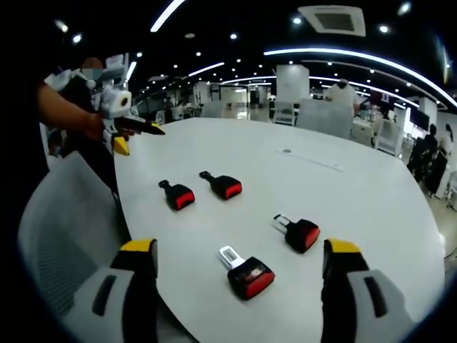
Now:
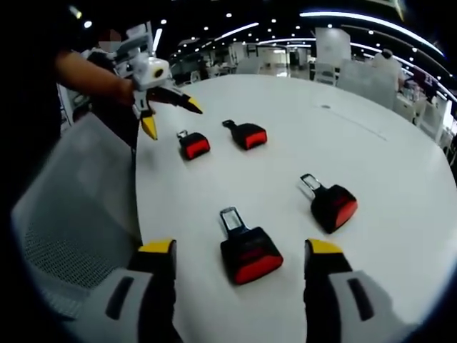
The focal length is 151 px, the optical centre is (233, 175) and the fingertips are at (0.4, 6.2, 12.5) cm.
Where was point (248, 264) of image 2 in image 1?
[251, 282]
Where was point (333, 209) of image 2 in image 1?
[302, 237]
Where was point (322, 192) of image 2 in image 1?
[292, 226]
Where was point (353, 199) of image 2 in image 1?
[315, 226]
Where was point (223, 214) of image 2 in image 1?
[221, 252]
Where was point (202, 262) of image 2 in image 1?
[213, 289]
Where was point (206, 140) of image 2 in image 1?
[191, 192]
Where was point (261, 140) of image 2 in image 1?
[238, 191]
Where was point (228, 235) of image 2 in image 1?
[229, 266]
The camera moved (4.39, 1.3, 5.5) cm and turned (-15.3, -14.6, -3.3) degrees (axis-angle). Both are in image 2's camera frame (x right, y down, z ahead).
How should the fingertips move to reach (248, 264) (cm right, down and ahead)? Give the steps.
In image 1: (251, 282)
Lens distortion: large, but it has little effect on this depth
Corrected for the turn = (251, 282) rotated by (15.3, 14.6, 3.3) degrees = (282, 236)
Shift in x = 282 - 248 = 34 px
Pixels from centre = 282 - 233 = 49 px
Depth = (focal length * move right - pixels from centre * move ahead) / shift = (151 * 4.39 - 49 * 5.5) / 34 = (662.89 - 269.5) / 34 = 393.39 / 34 = 11.6 cm
Right of the camera ≈ 1.3 cm
Down from the camera ≈ 7.9 cm
Offset = (right, down, depth) - fingertips = (1.3, 7.9, 11.6) - (0.4, 6.2, 12.5) = (0.9, 1.7, -0.9) cm
Between the fingers? maybe
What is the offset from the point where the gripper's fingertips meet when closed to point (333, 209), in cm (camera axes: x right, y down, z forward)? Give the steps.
In image 1: (302, 237)
Lens distortion: too large to triangulate
Depth by eye ≈ 13.1 cm
Right of the camera ≈ 10.5 cm
Down from the camera ≈ 3.7 cm
Offset = (right, down, depth) - fingertips = (10.5, 3.7, 13.1) - (0.4, 6.2, 12.5) = (10.1, -2.5, 0.6) cm
Between the fingers? no
